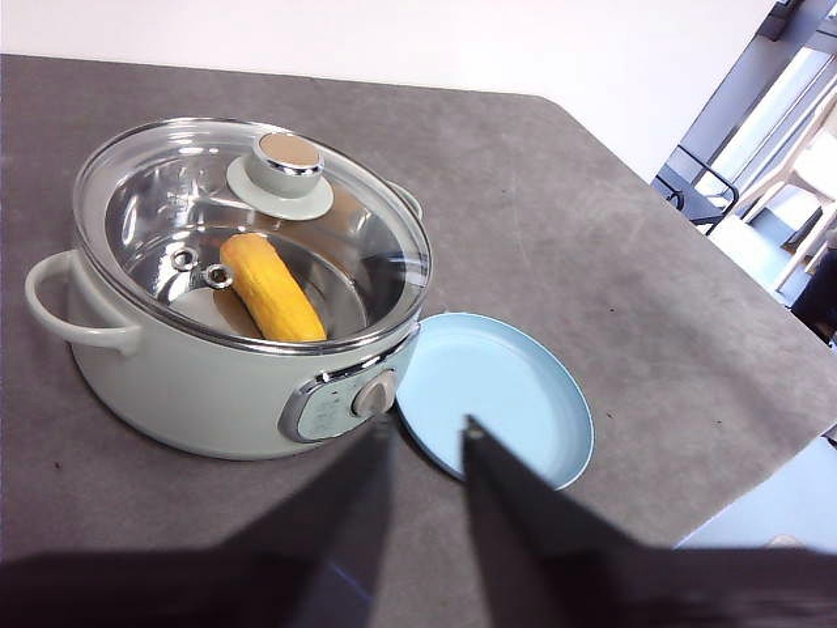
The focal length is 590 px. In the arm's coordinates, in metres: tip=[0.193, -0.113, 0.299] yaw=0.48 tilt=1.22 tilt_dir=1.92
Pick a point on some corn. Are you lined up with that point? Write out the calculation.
Corn: at (272, 288)
Going straight down, the gripper lands at: (388, 503)
Error right in the picture ≈ -0.052 m
Error up in the picture ≈ 0.262 m
Picture right, in the arm's axes = (cos(yaw), sin(yaw)) = (cos(0.48), sin(0.48)) = (0.887, 0.462)
Picture up, in the arm's axes = (-sin(yaw), cos(yaw)) = (-0.462, 0.887)
Move = error right × picture right + error up × picture up = -0.052 × (0.887, 0.462) + 0.262 × (-0.462, 0.887) = (-0.167, 0.208) m
Target = tip + move = (0.193, -0.113) + (-0.167, 0.208) = (0.026, 0.095) m
Distance to move = √((-0.167)² + 0.208²) = 0.267 m
Lined up (within 0.02 m)? 0.267 ≥ 0.02, so no
